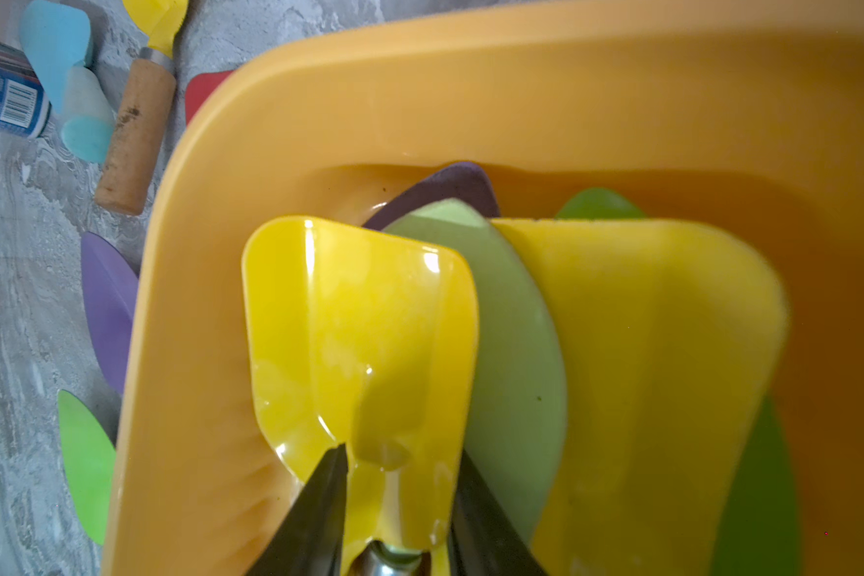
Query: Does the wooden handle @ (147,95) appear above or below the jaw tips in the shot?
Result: above
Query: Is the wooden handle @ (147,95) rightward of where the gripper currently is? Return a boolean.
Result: false
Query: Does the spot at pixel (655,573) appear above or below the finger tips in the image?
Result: below
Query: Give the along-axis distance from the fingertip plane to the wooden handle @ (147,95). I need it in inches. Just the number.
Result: 5.6
